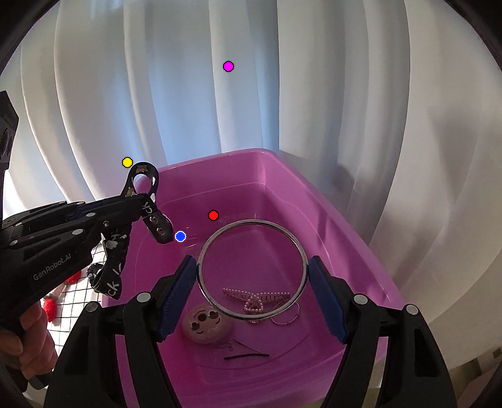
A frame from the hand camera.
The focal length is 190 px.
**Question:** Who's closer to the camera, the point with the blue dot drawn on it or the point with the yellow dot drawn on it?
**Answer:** Looking at the point with the blue dot drawn on it and the point with the yellow dot drawn on it, what sits nearer the lens is the point with the yellow dot drawn on it.

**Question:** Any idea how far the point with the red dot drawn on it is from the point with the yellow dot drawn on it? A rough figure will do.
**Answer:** Between the point with the red dot drawn on it and the point with the yellow dot drawn on it, the distance is 21 centimeters.

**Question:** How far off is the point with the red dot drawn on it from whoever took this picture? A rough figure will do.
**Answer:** Looking through the camera, the point with the red dot drawn on it is about 40 centimeters away.

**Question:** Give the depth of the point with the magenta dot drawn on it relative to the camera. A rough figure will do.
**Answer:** The camera sees the point with the magenta dot drawn on it at a depth of 25 centimeters.

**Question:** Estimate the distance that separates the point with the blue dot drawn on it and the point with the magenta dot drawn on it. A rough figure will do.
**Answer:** The straight-line distance between the point with the blue dot drawn on it and the point with the magenta dot drawn on it is 35 centimeters.

